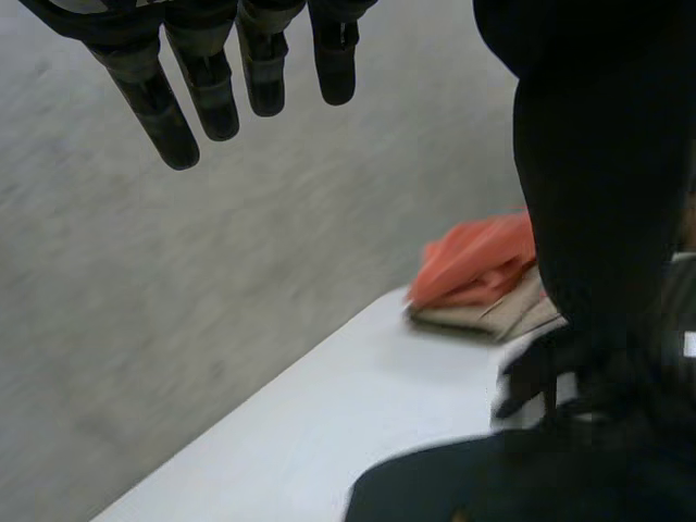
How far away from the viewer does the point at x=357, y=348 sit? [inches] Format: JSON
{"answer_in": 28.6}
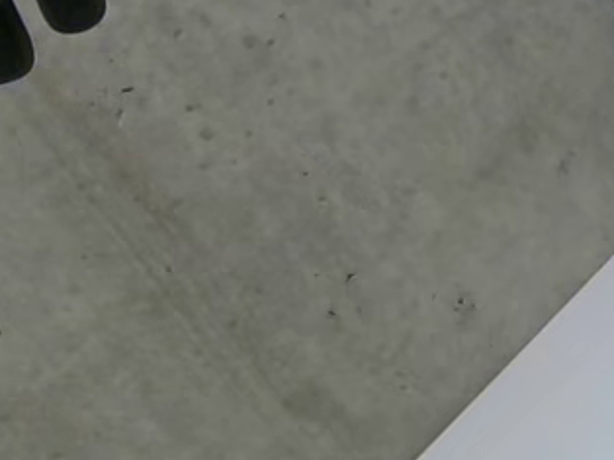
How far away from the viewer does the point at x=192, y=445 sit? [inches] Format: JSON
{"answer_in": 25.2}
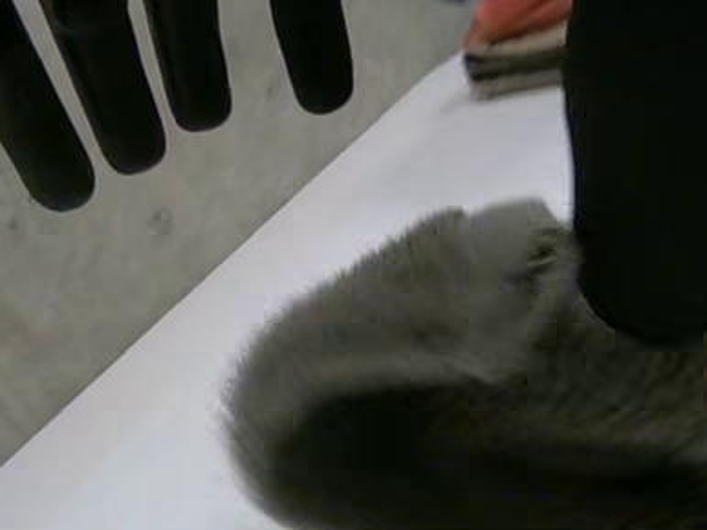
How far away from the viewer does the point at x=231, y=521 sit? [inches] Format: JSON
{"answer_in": 12.7}
